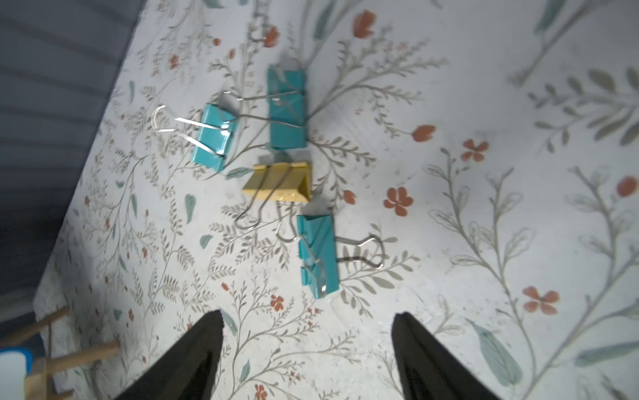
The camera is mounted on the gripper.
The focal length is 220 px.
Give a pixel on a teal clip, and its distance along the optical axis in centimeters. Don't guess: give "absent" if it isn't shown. (316, 254), 15 cm
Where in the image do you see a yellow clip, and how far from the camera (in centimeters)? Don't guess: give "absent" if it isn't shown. (280, 186), 16 cm
